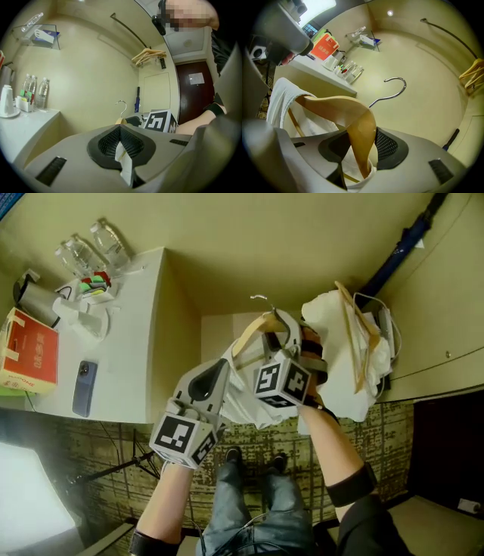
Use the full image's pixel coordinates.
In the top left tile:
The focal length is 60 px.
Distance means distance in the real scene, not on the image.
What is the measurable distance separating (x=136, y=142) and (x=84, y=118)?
0.499 metres

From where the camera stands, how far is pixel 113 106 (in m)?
0.599

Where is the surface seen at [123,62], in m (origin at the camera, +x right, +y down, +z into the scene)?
(0.045, -0.450, 0.728)

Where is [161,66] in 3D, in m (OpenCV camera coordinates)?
(0.580, -0.420, 0.661)

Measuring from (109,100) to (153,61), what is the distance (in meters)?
0.909

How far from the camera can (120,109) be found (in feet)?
2.164

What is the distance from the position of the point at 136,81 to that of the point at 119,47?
578 mm

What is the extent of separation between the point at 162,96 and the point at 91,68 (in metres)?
0.859

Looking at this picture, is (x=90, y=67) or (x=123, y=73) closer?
(x=90, y=67)

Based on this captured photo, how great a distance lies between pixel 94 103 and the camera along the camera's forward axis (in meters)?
0.479

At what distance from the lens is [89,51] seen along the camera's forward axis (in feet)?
1.437

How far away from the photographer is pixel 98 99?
0.507 m

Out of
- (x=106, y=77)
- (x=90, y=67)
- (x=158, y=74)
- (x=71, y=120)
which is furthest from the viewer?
(x=158, y=74)

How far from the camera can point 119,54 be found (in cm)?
68.5

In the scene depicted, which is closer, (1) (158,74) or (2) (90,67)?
(2) (90,67)

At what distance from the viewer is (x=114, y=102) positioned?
61.7 centimetres

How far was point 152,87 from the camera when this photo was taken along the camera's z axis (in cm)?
74.2

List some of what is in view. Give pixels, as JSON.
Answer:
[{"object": "bathrobe", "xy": [123, 156]}, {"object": "rail", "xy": [128, 28]}]
